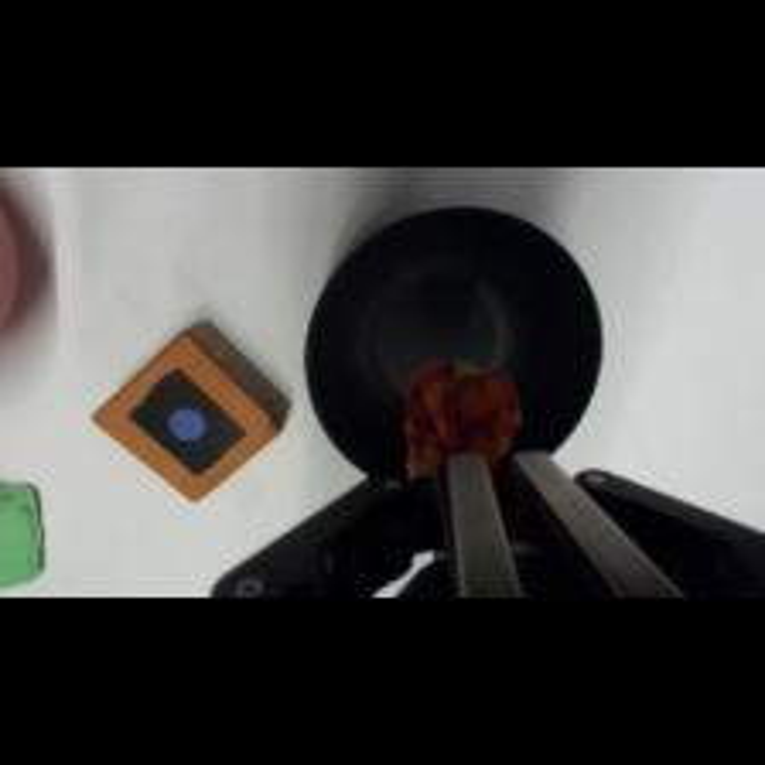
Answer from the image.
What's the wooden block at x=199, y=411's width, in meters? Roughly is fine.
0.09

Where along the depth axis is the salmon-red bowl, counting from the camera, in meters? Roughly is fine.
0.24

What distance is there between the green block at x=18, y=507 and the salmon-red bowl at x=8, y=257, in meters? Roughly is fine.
0.18

